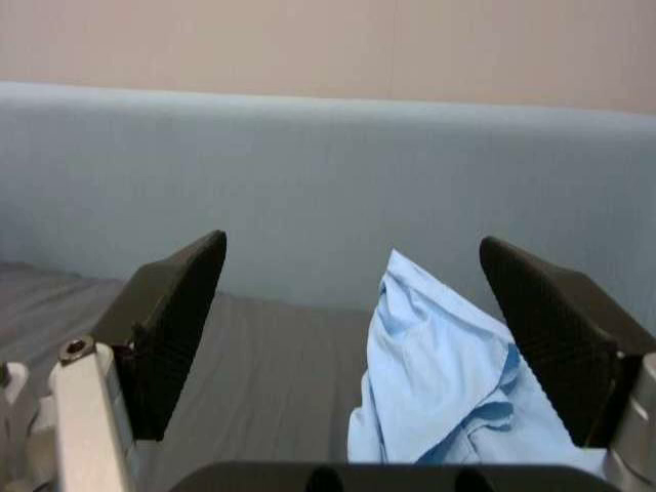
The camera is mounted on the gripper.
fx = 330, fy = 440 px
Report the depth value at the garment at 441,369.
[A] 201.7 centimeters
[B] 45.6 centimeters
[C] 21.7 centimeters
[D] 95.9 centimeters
B
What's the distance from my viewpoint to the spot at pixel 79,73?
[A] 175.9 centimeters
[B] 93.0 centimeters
B
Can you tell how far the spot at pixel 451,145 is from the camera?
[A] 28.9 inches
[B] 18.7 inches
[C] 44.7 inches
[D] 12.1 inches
A
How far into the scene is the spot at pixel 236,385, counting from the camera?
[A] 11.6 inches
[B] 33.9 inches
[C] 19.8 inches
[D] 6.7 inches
C
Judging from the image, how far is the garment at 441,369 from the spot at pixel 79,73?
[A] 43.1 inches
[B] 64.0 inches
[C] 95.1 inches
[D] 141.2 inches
A
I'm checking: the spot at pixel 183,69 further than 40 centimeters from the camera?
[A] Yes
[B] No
A
